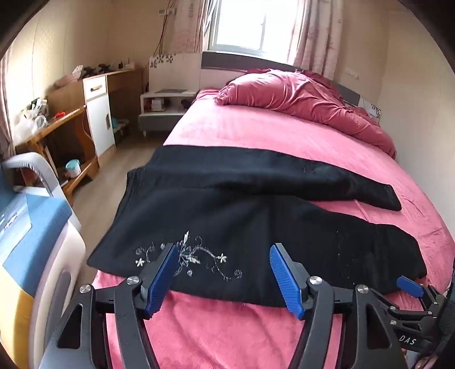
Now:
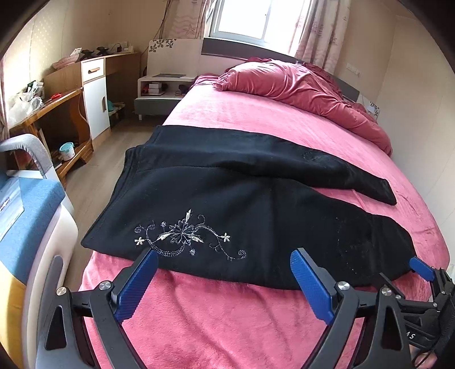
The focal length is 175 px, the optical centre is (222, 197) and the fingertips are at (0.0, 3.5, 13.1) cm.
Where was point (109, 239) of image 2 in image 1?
[112, 259]
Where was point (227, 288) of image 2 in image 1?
[223, 306]
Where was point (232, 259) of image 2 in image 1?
[228, 279]
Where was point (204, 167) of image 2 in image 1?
[201, 189]
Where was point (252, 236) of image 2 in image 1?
[249, 255]
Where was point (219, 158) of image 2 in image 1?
[217, 179]
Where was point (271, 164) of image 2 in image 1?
[269, 181]
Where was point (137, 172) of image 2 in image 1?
[138, 195]
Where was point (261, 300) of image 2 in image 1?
[257, 317]
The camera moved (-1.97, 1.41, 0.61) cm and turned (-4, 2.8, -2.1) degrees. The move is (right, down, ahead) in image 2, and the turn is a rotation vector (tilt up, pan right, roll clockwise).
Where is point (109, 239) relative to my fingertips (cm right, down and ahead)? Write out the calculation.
Same point in image 1: (112, 259)
Lens distortion: too large to triangulate
Depth by eye ≈ 21.6 cm
Right of the camera ≈ -16.9 cm
Down from the camera ≈ 6.2 cm
Offset = (right, down, depth) - fingertips = (-16.9, 6.2, 21.6) - (0.0, 3.5, 13.1) = (-16.9, 2.7, 8.5) cm
Would closing now pinch that exact spot? no
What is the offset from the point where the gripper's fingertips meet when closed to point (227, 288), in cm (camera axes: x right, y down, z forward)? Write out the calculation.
Same point in image 1: (223, 306)
Lens distortion: large, but it mostly cancels out here
With the camera's turn undone = (223, 306) rotated by (4, -2.8, 2.1) degrees = (211, 290)
Shift in x = 211 - 227 = -16 px
Pixels from centre = 211 - 222 = -11 px
Depth = (focal length * move right - pixels from centre * move ahead) / shift = (175 * (-1.97) - (-11) * 0.61) / (-16) = (-344.75 - (-6.71)) / (-16) = -338.04 / (-16) = 21.1 cm
Right of the camera ≈ 0.6 cm
Down from the camera ≈ 12.1 cm
Offset = (right, down, depth) - fingertips = (0.6, 12.1, 21.1) - (0.0, 3.5, 13.1) = (0.6, 8.6, 8.0) cm
Would closing now pinch that exact spot? no
